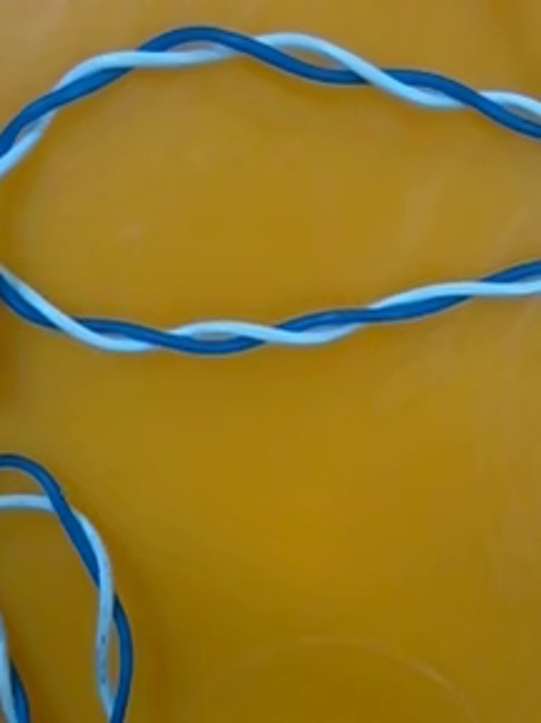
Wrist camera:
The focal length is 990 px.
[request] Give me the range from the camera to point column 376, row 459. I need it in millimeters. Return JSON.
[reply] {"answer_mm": 88}
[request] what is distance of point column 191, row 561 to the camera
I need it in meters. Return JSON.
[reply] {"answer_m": 0.089}
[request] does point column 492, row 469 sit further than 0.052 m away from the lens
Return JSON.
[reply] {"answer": true}
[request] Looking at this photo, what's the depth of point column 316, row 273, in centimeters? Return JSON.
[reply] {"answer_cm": 8.5}
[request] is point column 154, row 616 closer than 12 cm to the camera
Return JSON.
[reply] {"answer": true}
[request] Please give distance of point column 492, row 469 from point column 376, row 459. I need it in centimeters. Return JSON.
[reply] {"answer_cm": 1.0}
